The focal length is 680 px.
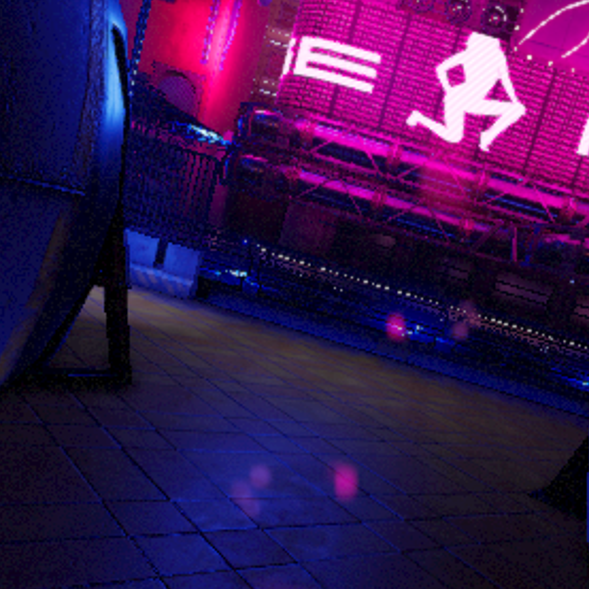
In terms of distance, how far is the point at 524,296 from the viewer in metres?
40.6

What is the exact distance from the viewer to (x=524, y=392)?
49.5 feet

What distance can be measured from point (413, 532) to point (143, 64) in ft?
170

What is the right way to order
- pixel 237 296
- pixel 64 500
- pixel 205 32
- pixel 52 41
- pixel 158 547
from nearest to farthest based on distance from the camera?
pixel 158 547 → pixel 64 500 → pixel 52 41 → pixel 237 296 → pixel 205 32

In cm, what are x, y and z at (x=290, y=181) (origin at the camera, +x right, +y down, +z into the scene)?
(0, -594, 3933)

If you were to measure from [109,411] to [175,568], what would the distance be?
2.58 meters

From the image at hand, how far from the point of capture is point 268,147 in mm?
43833

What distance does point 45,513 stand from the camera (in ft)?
12.7

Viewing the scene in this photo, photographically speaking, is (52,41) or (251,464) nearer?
(52,41)

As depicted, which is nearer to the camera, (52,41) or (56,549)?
(56,549)

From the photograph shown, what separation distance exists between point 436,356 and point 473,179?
75.3 ft

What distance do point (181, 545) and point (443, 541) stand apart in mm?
2053

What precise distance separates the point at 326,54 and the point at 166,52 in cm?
1577

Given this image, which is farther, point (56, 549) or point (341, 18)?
point (341, 18)

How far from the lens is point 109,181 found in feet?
19.6

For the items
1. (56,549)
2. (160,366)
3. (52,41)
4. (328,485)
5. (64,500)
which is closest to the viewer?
(56,549)

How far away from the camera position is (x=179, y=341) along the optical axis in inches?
385

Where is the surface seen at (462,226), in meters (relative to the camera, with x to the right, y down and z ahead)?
(9.40, -3.56, 37.60)

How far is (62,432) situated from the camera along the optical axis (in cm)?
519

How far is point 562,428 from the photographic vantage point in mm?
11032

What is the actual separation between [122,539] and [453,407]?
24.4 ft

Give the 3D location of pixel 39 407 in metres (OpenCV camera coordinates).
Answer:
(-2.00, 0.94, 5.63)

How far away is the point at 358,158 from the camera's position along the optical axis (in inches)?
1548
